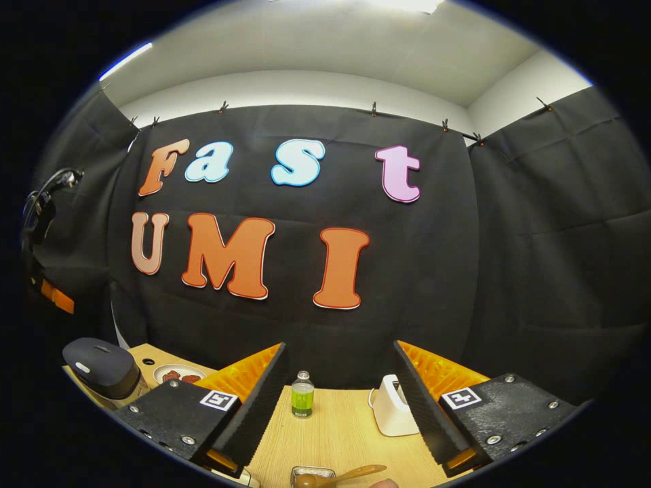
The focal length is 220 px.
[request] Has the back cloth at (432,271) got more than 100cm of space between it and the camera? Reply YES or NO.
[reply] NO
